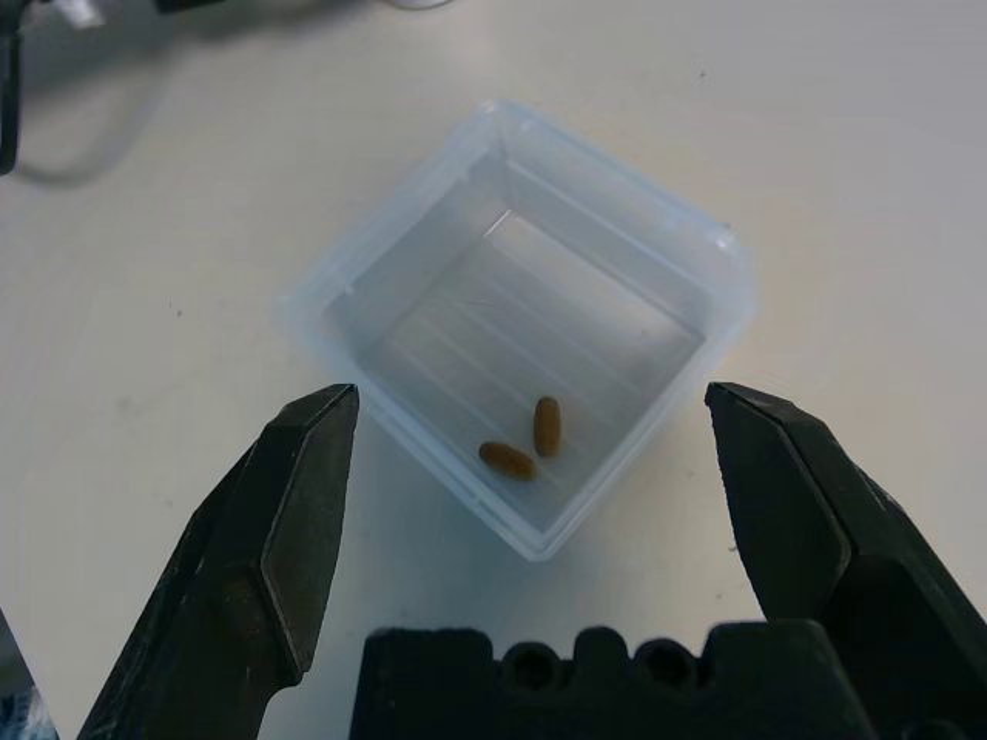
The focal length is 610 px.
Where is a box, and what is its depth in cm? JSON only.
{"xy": [525, 310], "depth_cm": 20.8}
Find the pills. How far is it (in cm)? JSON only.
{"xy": [509, 461], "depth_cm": 18.0}
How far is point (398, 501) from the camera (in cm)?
18.5
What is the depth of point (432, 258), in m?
0.215
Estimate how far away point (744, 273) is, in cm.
19.1
